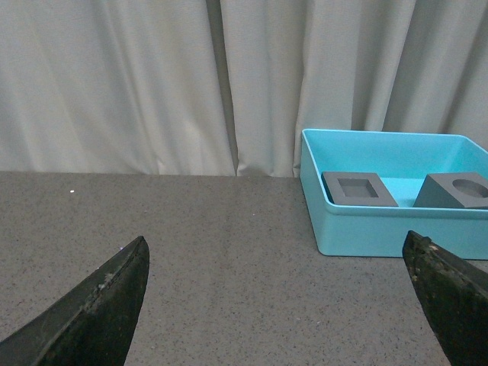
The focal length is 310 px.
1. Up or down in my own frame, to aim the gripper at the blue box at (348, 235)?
down
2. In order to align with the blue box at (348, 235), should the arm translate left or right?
right
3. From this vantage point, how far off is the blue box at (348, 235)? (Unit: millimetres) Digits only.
421
